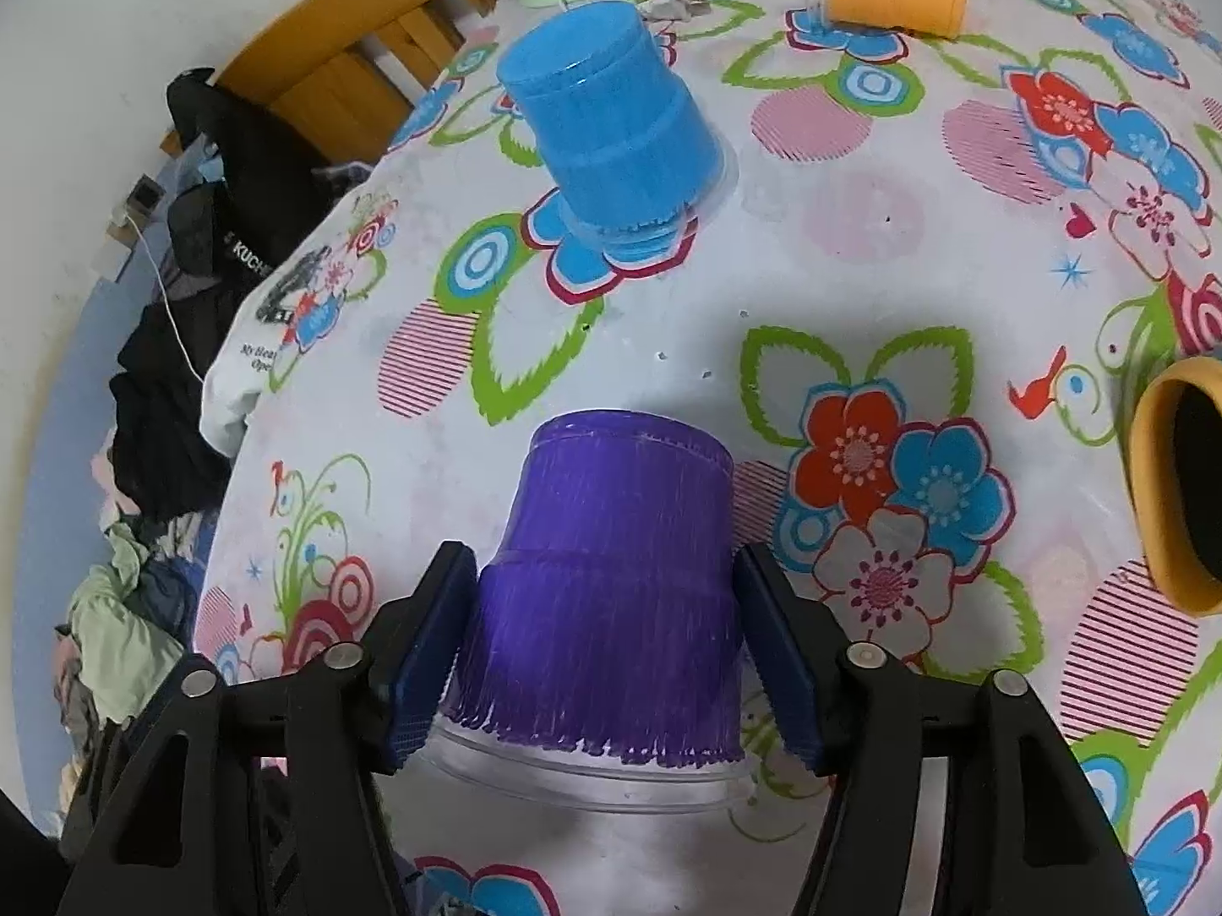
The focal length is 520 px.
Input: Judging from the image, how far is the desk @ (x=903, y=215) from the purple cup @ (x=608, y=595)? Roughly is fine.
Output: 164mm
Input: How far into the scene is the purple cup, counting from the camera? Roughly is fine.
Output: 91mm
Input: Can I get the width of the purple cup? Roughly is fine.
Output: 51mm
